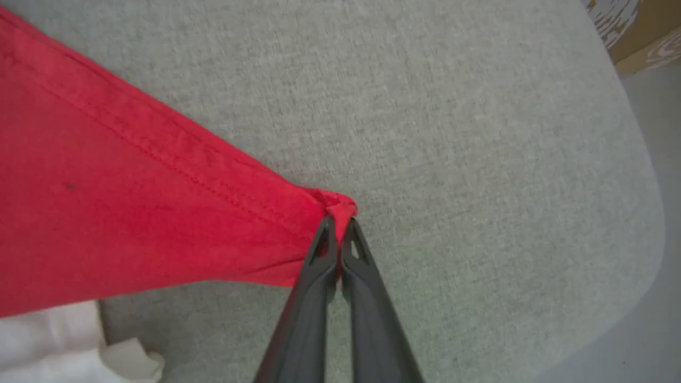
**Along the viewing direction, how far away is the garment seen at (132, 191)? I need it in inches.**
4.1 inches

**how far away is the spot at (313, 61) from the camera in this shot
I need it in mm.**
127 millimetres

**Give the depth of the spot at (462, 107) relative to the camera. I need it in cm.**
13.7 centimetres

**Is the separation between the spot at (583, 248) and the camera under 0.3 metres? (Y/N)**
Y

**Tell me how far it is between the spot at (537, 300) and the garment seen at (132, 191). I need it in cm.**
19.8 centimetres

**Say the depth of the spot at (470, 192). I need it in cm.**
13.2 centimetres

